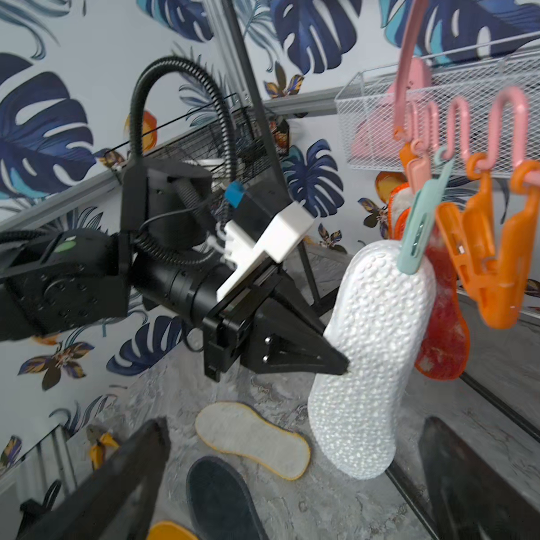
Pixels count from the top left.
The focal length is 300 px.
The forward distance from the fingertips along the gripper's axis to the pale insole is 123 millimetres.
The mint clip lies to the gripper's right.
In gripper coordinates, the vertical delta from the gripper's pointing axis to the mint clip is 25 millimetres up.
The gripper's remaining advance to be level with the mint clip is 116 millimetres.
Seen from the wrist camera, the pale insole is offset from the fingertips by 59 millimetres right.
